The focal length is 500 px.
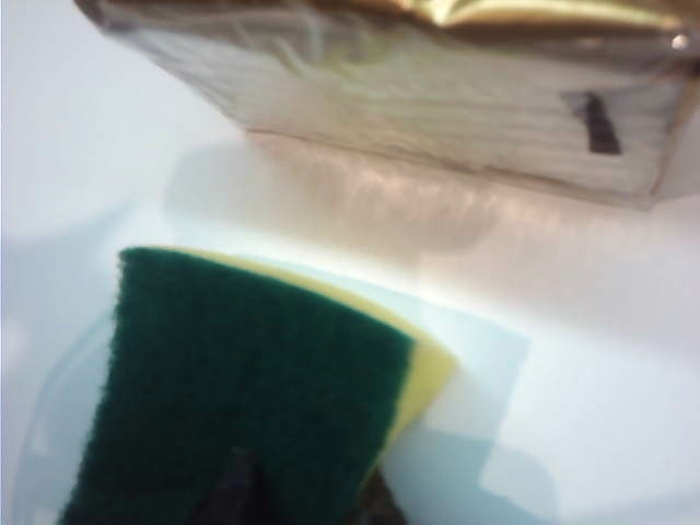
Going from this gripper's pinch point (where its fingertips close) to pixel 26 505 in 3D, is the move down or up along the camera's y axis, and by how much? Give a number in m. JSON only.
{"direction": "down", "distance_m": 0.039}

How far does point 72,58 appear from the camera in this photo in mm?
176

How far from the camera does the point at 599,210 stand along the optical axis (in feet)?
0.311

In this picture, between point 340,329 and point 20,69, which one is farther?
point 20,69

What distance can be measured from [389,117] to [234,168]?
68 mm

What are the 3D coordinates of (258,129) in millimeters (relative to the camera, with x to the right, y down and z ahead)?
(-23, -31, 119)

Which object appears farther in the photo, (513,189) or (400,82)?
(513,189)

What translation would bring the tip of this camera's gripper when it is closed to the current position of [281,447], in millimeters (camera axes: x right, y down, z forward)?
(-6, -1, 2)

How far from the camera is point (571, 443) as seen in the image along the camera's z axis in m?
0.092

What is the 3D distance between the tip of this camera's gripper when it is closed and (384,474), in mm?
20

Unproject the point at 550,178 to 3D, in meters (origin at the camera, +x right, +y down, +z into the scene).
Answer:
(0.034, -0.014, 0.088)

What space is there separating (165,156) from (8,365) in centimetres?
9.2

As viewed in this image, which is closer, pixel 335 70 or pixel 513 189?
pixel 335 70

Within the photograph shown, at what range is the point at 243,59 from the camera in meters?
0.077

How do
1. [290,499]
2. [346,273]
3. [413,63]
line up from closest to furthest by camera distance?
[413,63] < [290,499] < [346,273]

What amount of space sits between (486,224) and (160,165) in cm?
9.9

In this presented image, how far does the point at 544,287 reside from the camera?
98 mm

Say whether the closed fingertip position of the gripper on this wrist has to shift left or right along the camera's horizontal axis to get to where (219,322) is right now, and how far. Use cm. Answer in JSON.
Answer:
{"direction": "left", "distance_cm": 2.1}

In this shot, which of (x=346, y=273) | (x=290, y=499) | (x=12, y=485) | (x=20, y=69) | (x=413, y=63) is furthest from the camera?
(x=20, y=69)

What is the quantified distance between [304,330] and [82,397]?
9.0cm

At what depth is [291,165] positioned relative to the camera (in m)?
0.128

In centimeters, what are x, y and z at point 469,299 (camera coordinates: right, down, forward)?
(2.4, 0.8, 10.4)

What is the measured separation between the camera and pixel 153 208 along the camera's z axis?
148 mm

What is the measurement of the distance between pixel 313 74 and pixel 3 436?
0.166 m

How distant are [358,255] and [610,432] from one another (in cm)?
6.1

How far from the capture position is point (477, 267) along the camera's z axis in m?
0.104

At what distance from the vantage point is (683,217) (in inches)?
3.50
